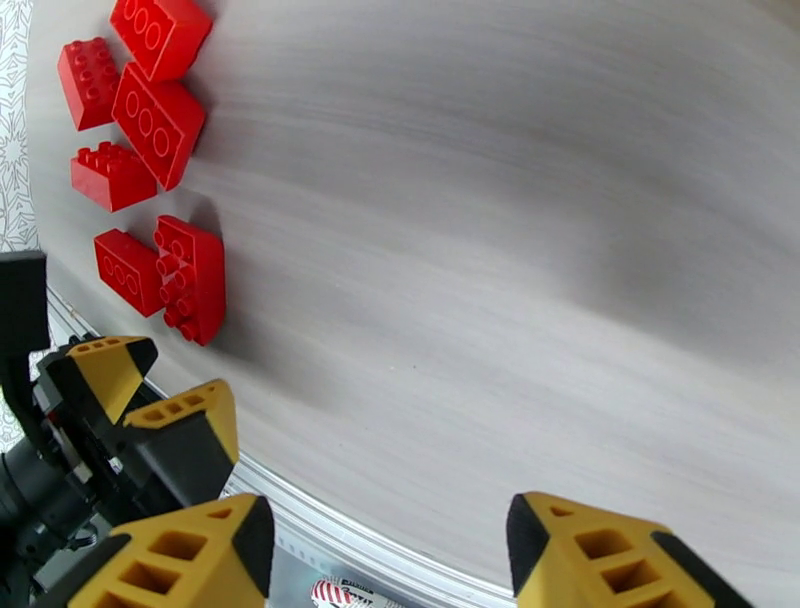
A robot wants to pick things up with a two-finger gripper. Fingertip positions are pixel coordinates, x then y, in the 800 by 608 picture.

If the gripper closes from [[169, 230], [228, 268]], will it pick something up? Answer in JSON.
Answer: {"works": true}

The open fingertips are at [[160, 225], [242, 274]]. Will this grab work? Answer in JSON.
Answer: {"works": true}

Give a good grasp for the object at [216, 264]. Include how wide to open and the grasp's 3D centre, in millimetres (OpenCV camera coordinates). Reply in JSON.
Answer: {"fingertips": [[154, 220], [252, 287]], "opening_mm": 79, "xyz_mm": [-98, -29, 187]}

